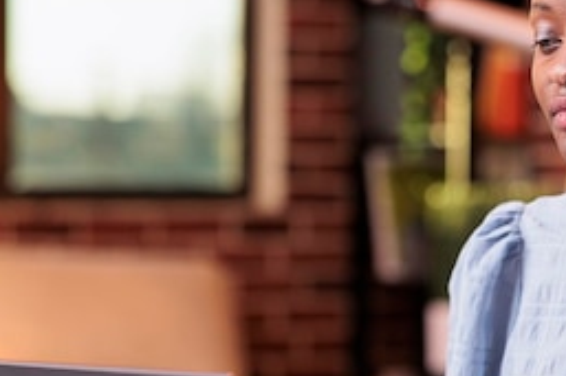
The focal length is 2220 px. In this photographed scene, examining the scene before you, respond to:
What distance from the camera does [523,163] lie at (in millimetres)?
5494

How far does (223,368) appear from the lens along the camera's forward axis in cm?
541

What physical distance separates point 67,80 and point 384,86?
2.69ft

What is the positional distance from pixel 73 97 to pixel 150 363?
2.88 ft

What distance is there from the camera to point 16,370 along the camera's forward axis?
4.92 feet

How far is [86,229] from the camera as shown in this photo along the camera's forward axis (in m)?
5.69

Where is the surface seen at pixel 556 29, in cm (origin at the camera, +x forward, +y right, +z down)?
(178, 22, -13)

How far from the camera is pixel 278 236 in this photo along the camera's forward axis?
19.1 ft

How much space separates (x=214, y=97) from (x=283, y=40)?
0.80ft

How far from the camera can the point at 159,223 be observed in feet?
18.8

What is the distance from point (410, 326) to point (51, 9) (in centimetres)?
124

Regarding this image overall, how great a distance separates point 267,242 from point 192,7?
2.12ft

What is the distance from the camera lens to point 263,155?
5.87 metres

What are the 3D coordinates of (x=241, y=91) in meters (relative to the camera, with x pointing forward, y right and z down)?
(5.89, -0.11, -0.26)

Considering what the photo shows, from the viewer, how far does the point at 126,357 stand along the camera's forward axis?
17.2 ft

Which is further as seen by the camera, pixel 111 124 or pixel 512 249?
pixel 111 124

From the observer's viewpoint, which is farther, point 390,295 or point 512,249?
point 390,295

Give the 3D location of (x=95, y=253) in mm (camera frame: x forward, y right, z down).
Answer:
(5478, -461, 163)

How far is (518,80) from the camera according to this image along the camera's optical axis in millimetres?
5368

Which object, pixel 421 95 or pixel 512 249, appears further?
pixel 421 95

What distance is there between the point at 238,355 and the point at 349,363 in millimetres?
481
